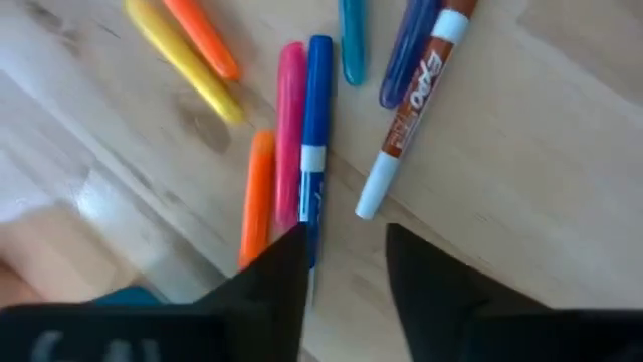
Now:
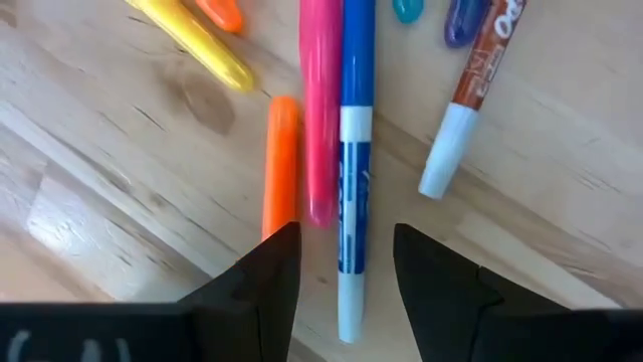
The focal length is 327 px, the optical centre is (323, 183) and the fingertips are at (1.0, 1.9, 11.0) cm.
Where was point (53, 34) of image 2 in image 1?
[103, 65]
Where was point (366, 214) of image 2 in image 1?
[317, 224]
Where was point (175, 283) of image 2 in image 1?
[180, 260]
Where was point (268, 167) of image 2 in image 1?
[250, 182]
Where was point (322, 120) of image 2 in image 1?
[288, 152]
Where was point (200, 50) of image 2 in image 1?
[205, 92]
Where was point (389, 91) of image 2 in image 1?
[340, 134]
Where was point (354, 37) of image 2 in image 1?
[313, 96]
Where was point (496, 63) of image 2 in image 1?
[412, 125]
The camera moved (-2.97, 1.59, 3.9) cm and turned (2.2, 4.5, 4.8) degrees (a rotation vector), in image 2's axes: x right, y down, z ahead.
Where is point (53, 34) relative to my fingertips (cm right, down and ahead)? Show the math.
In image 1: (103, 65)
Lens distortion: small
Without the rotation = (103, 65) rotated by (-2.2, -4.5, -4.8) degrees = (57, 93)
Parallax in y = 93 - 34 = 59 px
Pixels from centre = 93 - 183 = -90 px
Depth = (focal length * move down - pixels from centre * move ahead) / parallax = (327 * 1.59 - (-90) * 3.9) / 59 = (519.93 - (-351)) / 59 = 870.93 / 59 = 14.8 cm
Right of the camera ~ -12.4 cm
Down from the camera ~ -6.8 cm
Offset = (right, down, depth) - fingertips = (-12.4, -6.8, 14.8) - (1.0, 1.9, 11.0) = (-13.4, -8.7, 3.8) cm
Would closing now pinch that exact spot? no
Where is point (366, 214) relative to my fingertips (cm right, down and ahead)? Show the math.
In image 1: (317, 224)
Lens distortion: small
Without the rotation = (317, 224) rotated by (-2.2, -4.5, -4.8) degrees = (295, 238)
Parallax in x = 295 - 366 = -71 px
Pixels from centre = 295 - 323 = -28 px
Depth = (focal length * move right - pixels from centre * move ahead) / parallax = (327 * (-2.97) - (-28) * 3.9) / (-71) = (-971.19 - (-109.2)) / (-71) = -861.99 / (-71) = 12.1 cm
Right of the camera = (x - centre x) * depth / focal length = (366 - 323) * 12.1 / 327 = 1.6 cm
Down from the camera = (y - centre y) * depth / focal length = (214 - 183) * 12.1 / 327 = 1.1 cm
Offset = (right, down, depth) - fingertips = (1.6, 1.1, 12.1) - (1.0, 1.9, 11.0) = (0.6, -0.8, 1.1) cm
Would closing now pinch that exact spot? maybe
